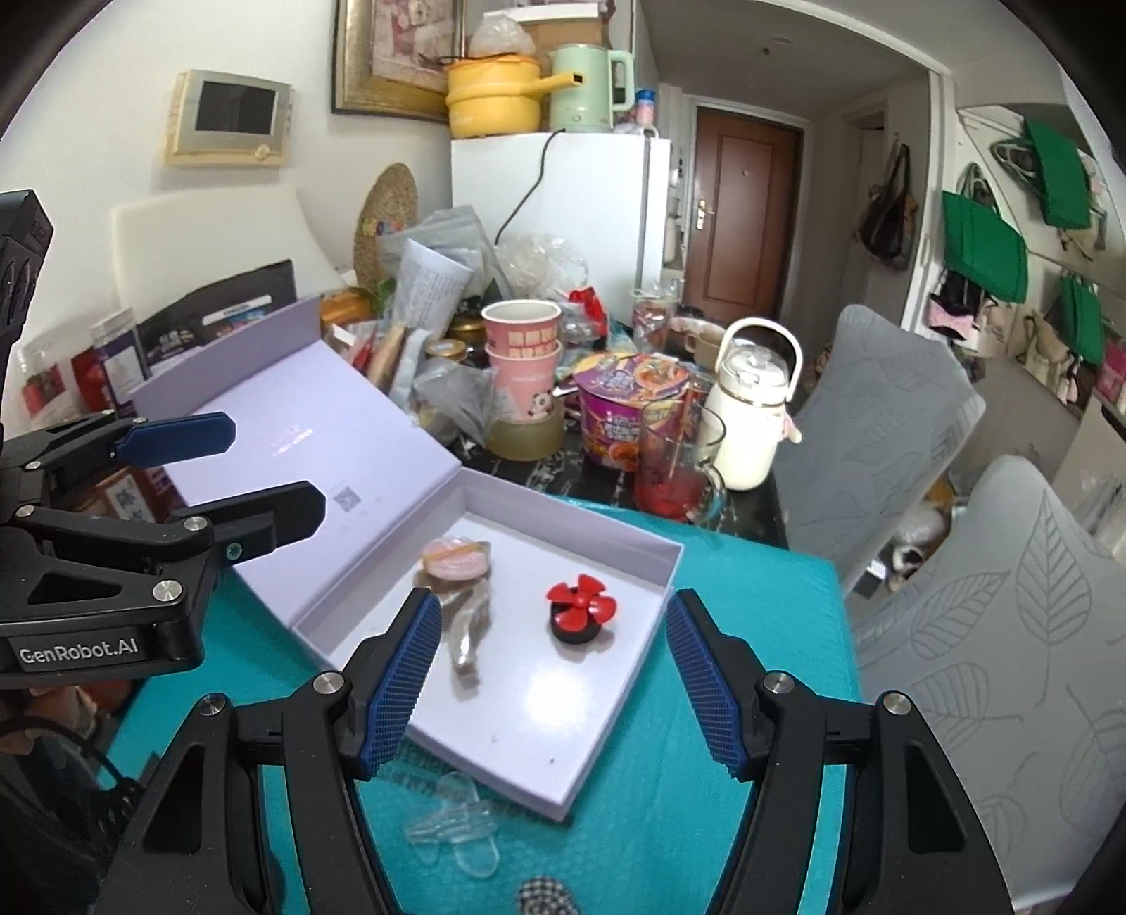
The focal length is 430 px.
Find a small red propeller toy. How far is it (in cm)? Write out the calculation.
Location: (580, 611)
Edges: (554, 585), (599, 631)
Size in the image = sqrt((599 - 554)^2 + (631 - 585)^2) = 64 px
Real size ≈ 5.0 cm
Distance = focal length * real size / size in the image = 430 * 5.0 / 64 = 33.6 cm
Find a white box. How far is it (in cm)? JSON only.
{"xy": [529, 732], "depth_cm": 26.5}
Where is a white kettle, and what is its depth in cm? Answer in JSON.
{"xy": [752, 392], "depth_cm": 41.3}
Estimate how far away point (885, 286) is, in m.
1.432
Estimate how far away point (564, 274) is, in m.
0.682
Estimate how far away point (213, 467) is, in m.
0.284
